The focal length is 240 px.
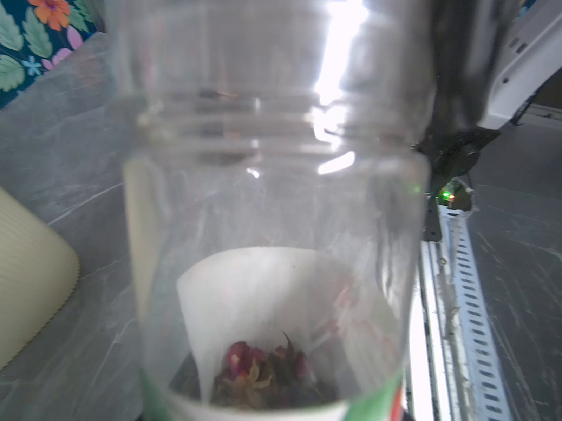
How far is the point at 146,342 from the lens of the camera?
0.254m

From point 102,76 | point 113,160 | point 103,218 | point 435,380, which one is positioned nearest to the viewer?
point 435,380

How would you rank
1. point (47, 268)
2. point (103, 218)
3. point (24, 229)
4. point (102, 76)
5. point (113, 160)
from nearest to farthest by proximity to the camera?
1. point (24, 229)
2. point (47, 268)
3. point (103, 218)
4. point (113, 160)
5. point (102, 76)

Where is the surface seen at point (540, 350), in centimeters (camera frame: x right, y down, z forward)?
(34.2, 17.2, 31.1)

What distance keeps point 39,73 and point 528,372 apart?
3.194 feet

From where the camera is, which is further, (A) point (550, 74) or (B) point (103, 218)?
(B) point (103, 218)

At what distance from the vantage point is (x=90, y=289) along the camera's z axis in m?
0.297

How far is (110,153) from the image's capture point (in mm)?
409

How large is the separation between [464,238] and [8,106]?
86.4cm

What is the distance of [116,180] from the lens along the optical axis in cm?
38.3

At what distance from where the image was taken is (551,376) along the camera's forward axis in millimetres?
297

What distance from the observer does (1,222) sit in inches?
7.86

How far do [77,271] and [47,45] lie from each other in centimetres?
52.2

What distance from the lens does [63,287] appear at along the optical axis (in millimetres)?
276

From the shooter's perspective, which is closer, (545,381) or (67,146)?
(545,381)

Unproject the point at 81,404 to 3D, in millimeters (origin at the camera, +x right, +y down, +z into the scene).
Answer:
(-206, 188, 239)

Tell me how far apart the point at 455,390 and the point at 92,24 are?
990 mm

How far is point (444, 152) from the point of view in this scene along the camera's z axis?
324 millimetres

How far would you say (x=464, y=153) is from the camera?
30.3 centimetres

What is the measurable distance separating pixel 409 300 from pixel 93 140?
0.576 meters

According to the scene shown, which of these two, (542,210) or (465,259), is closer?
(465,259)

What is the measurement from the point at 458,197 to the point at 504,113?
0.503 feet

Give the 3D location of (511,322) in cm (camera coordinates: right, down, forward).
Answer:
(31.9, 14.5, 32.7)
